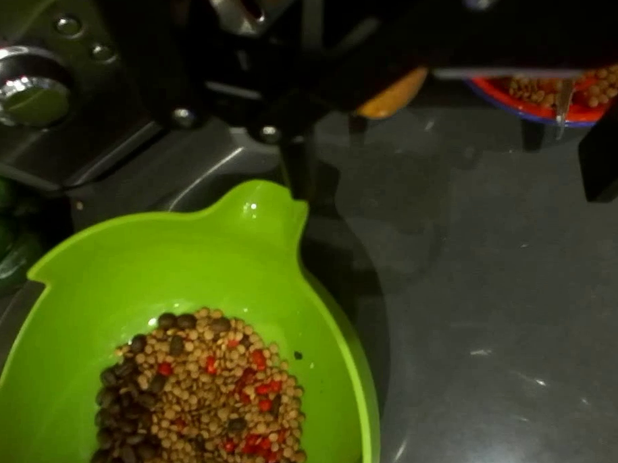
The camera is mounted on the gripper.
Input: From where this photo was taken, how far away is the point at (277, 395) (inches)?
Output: 10.8 in
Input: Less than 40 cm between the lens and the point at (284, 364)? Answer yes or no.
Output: yes
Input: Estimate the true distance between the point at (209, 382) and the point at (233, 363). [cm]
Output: 1.7 cm
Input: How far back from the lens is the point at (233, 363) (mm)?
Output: 281 mm
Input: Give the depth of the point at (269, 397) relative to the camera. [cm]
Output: 27.5 cm
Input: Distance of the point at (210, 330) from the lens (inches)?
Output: 11.3 in
